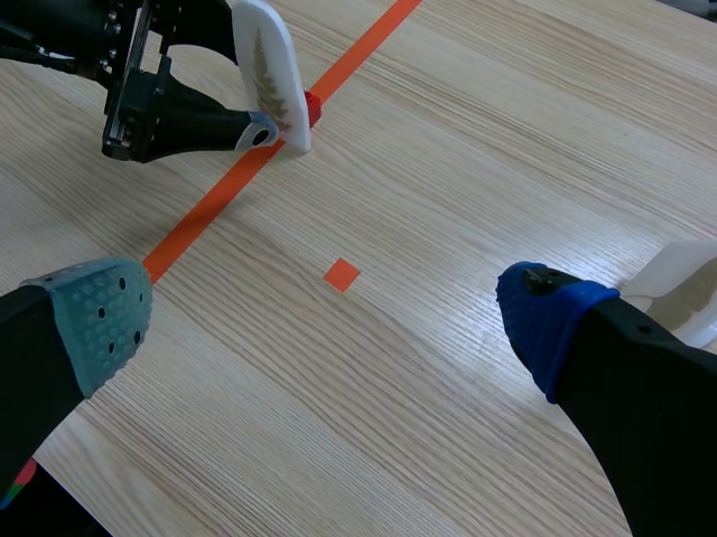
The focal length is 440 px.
I'd like to know the distance between the spot at (15, 361) and the spot at (435, 324). In centimeters, please.
25.4 cm.
Distance of the spot at (506, 457) from the lens? In centimeters, please.
27.1 cm.
Along the viewing direction, how far away is the spot at (659, 170)? In centimeters, please.
34.7 cm.
How far away does the spot at (672, 407) sit from the point where this was shot? In centimeters, please.
6.6 cm.
What's the camera depth reading for the spot at (255, 33)? In centimeters, please.
27.2 cm.
Looking at this photo, what's the depth of the spot at (545, 235)? In centimeters, please.
32.7 cm.
Estimate how far from the lens the spot at (435, 324) is. In centimeters, please.
30.3 cm.
i need the depth for the spot at (15, 361)
In centimeters, please.
7.5 cm.
